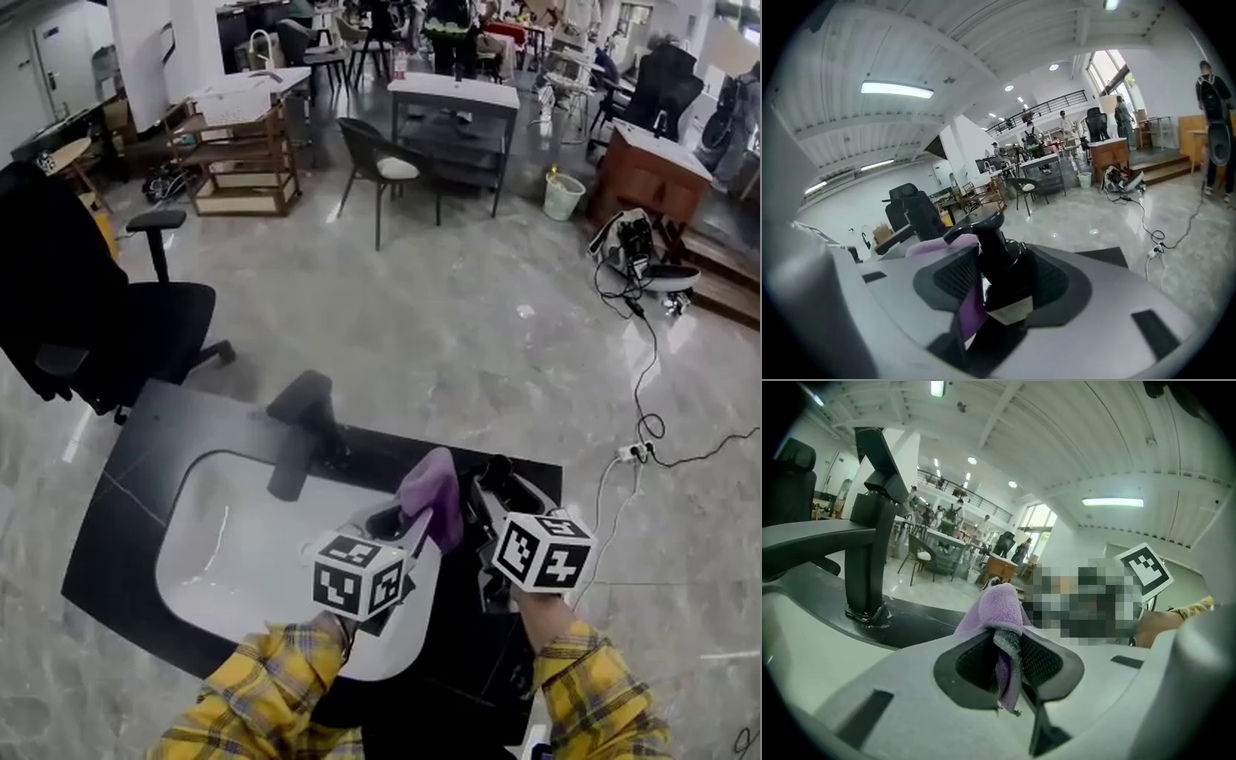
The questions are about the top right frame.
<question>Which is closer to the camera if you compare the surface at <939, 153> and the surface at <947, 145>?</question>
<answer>surface at <947, 145></answer>
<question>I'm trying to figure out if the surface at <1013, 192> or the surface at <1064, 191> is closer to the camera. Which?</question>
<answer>surface at <1064, 191></answer>
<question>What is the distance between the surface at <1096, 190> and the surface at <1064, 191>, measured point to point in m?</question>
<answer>0.62</answer>
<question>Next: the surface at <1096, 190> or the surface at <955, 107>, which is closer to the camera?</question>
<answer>surface at <1096, 190></answer>
